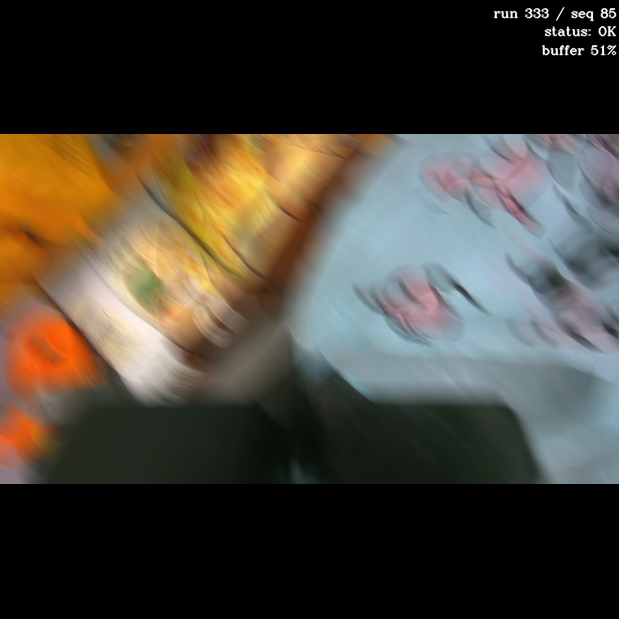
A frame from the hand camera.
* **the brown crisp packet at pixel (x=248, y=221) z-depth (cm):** 28
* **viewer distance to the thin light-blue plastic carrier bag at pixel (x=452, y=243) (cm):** 16
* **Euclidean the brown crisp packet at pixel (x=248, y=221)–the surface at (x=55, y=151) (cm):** 14
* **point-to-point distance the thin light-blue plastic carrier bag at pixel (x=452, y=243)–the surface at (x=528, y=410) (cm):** 20
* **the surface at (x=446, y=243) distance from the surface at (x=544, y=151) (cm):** 9
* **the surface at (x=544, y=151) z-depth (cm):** 18
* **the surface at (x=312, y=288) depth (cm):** 12
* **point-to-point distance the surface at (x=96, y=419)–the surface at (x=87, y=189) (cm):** 21
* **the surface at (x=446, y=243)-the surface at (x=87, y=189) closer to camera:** surface at (x=446, y=243)
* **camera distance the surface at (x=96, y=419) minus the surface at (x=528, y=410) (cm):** -23
